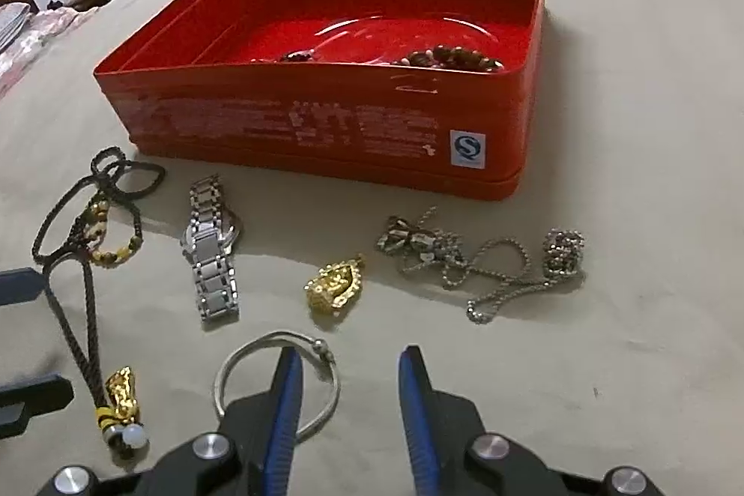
Operator: If the watch and the gold charm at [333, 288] traded places in a tray, with the watch moving to where the gold charm is, which way in the image would the watch move, right or left?
Robot: right
Operator: Suppose the watch gets carried past the gold charm to its far side. Would it go right or left across the image?
Robot: right
Operator: Suppose the red box at [200, 85] gets flicked horizontally so it crosses the whole picture before leaving. Does it go left or right?
Robot: right
